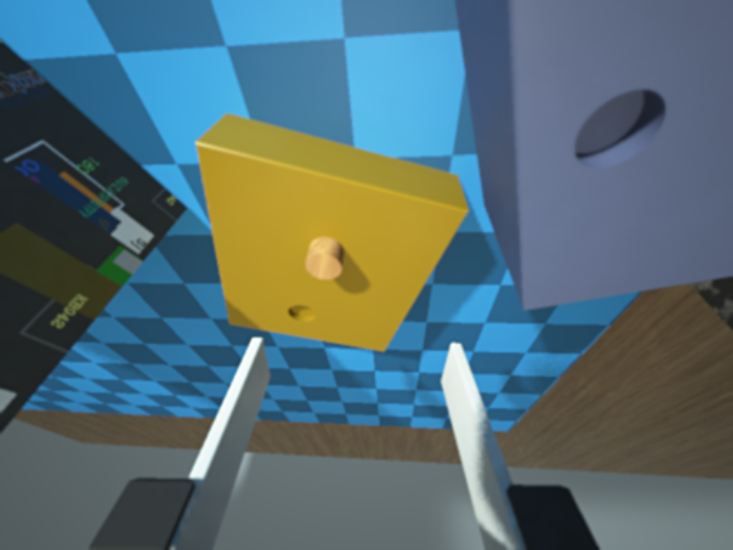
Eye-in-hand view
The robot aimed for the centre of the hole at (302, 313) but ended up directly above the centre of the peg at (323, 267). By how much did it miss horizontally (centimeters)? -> 4.6 centimetres
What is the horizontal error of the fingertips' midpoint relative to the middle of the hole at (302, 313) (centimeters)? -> 3.6 centimetres
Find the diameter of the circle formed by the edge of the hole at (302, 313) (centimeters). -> 1.4 centimetres
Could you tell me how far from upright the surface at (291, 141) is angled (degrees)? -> 0 deg
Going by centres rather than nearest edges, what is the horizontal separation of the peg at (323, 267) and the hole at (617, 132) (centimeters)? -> 8.3 centimetres
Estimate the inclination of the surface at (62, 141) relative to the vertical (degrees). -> 0 deg
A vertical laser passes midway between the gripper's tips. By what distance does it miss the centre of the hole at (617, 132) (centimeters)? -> 9.3 centimetres
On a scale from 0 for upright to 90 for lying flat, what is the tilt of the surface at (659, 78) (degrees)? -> 90 deg
